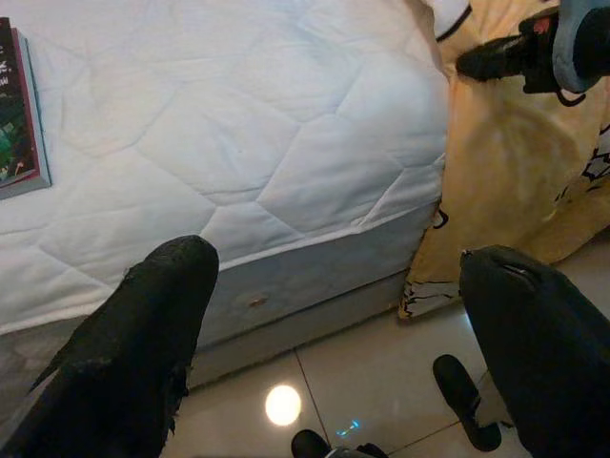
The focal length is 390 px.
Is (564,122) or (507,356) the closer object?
(507,356)

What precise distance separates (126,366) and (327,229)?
351 millimetres

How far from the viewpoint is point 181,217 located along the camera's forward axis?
35.6 cm

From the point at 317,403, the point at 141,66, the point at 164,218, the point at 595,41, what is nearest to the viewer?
the point at 595,41

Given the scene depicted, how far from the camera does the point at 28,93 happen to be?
1.211ft

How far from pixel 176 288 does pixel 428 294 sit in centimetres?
65.4

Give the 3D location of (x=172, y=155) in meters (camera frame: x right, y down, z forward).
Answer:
(-0.126, -0.070, 0.360)

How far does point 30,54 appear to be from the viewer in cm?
41.3

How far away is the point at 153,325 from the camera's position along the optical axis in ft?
0.223

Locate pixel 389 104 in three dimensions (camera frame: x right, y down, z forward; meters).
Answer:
(0.080, -0.127, 0.391)

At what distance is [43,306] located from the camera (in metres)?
0.348

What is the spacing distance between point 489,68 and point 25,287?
1.480 ft

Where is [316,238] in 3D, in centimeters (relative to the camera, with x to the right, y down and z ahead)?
(0.8, 0.7, 41.0)

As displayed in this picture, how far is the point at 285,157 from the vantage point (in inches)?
14.66

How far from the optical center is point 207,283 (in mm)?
93

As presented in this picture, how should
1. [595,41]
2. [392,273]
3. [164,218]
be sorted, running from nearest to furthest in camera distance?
[595,41]
[164,218]
[392,273]

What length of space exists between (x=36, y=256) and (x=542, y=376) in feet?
1.261

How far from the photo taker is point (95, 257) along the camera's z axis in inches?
13.58

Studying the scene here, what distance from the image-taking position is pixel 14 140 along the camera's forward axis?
0.339 m

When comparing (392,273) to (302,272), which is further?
(392,273)

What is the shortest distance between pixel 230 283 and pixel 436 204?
25.3 centimetres

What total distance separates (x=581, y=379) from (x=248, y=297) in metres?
0.442

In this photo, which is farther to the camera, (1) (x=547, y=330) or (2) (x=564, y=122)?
(2) (x=564, y=122)
